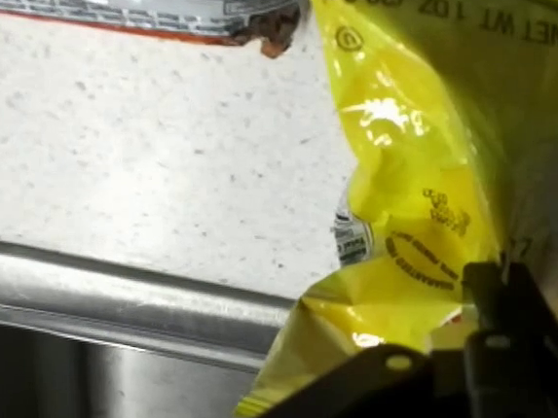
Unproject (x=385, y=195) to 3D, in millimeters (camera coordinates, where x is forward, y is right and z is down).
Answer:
(171, 26, -3)

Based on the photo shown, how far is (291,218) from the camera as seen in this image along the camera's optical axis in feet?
0.838

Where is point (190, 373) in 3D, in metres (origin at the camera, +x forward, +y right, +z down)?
(0.500, -0.060, 0.115)

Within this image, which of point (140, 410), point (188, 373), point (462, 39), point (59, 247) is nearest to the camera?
point (462, 39)

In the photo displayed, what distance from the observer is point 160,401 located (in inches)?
20.65

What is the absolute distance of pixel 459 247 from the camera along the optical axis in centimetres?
16.5

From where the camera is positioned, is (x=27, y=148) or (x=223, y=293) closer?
(x=27, y=148)

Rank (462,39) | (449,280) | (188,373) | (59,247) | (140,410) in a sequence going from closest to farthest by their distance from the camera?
(462,39)
(449,280)
(59,247)
(188,373)
(140,410)

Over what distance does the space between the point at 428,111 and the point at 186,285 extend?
157 millimetres

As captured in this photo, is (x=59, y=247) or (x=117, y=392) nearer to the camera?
(x=59, y=247)

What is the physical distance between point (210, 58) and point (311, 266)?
8.7 cm

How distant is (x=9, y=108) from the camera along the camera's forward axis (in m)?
0.249

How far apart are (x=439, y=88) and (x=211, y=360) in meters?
0.198

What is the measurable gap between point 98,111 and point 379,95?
0.118 meters

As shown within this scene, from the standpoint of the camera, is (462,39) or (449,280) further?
(449,280)

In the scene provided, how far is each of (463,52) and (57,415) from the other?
0.453 metres

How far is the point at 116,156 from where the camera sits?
25.3cm

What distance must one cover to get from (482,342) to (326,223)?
0.140 metres

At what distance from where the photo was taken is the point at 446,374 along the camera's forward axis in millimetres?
120

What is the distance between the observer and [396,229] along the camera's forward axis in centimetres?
17.3

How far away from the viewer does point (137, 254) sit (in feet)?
0.912

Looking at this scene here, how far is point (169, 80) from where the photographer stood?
0.232 metres

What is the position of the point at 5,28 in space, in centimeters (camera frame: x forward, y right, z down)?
(23.2, -8.3, -5.5)
